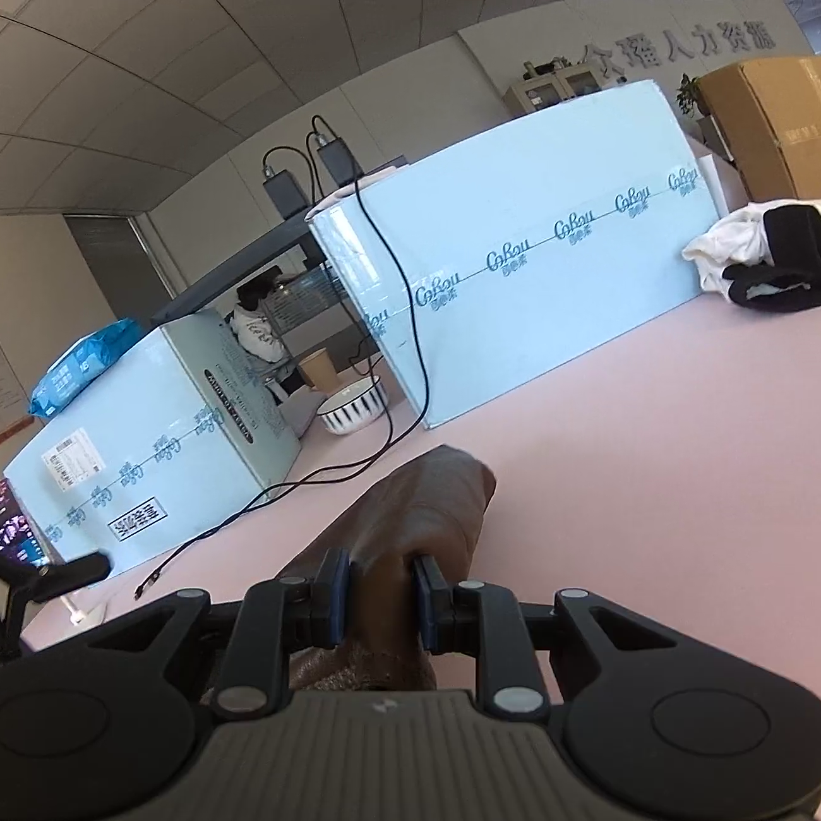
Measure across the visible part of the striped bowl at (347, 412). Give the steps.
Actual span ≈ 10.0 cm
Edge pixels: (324, 424), (384, 390)
Span in pixels = √((384 - 324)² + (424 - 390)²) = 69 px
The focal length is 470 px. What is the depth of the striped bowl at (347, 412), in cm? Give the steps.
Distance = focal length · actual span / span in pixels = 470 · 10.0 / 69 = 68.1 cm
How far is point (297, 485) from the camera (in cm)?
61.6
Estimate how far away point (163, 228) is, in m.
3.641
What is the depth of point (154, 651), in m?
0.064
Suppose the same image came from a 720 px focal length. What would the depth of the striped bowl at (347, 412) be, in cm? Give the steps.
Distance = focal length · actual span / span in pixels = 720 · 10.0 / 69 = 104.3 cm
